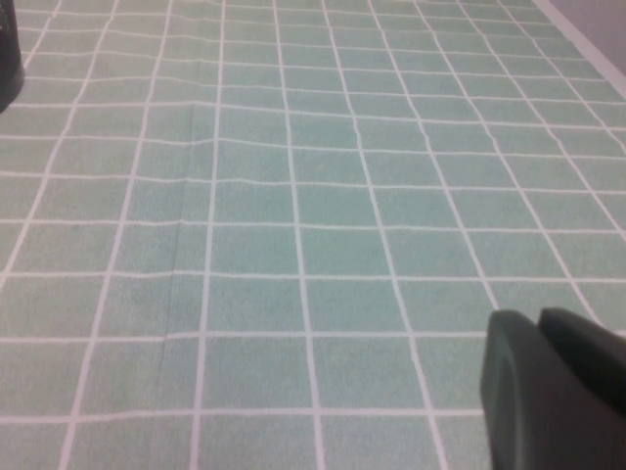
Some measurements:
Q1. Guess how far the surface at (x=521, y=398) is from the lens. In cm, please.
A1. 8.6 cm

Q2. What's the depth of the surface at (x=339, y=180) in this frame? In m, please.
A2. 0.389 m

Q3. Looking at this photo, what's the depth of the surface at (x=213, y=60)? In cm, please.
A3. 49.7 cm

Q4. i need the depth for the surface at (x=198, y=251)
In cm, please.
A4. 32.7 cm

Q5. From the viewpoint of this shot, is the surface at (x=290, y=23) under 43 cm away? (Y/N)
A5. N

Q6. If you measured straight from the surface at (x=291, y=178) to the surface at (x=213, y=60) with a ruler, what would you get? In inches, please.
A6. 6.8 in

